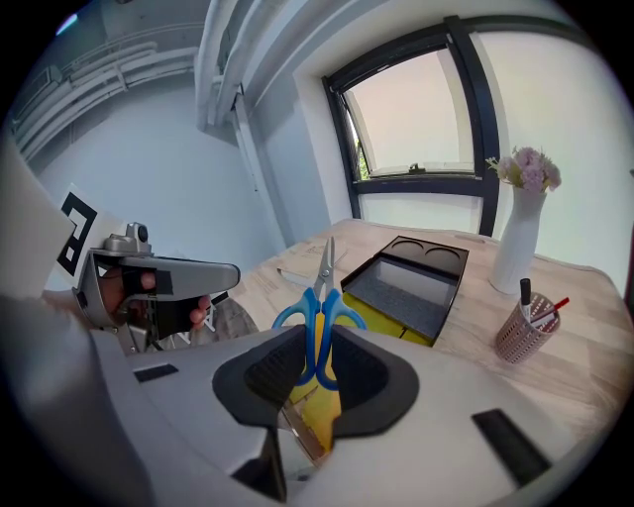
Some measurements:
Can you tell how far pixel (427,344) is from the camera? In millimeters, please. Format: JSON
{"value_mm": 177}
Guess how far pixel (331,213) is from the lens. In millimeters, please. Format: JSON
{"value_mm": 1067}
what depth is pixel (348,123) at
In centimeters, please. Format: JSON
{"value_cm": 90.1}
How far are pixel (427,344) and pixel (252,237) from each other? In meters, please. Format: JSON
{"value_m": 1.946}
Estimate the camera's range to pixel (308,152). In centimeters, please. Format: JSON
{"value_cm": 89.5}
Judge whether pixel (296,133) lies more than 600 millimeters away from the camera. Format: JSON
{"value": true}
